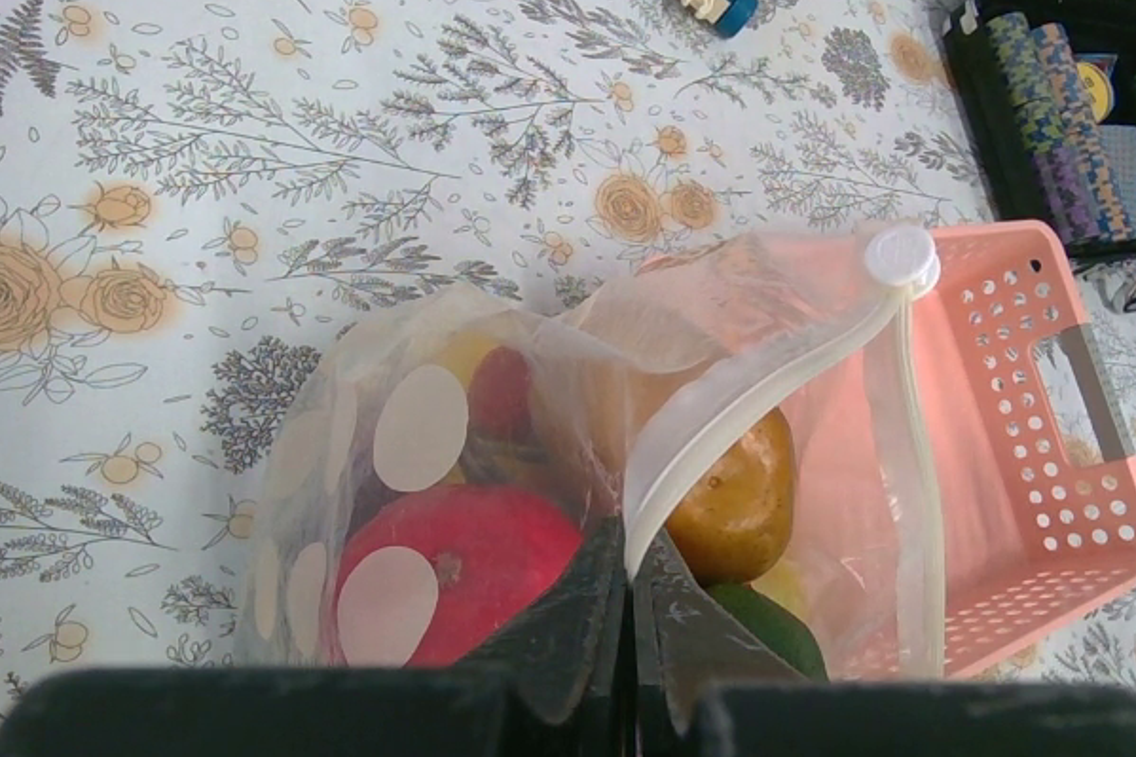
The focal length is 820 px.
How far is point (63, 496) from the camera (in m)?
0.291
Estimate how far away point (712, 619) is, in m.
0.096
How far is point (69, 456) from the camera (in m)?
0.295
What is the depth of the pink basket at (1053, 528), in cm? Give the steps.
Physical size ≈ 22.7 cm
Edge pixels: (1015, 221), (1057, 629)
Apparent size = √((1057 - 1015)² + (629 - 221)²) = 410 px
Depth = focal length × physical size / apparent size = 820 × 22.7 / 410 = 45.4 cm
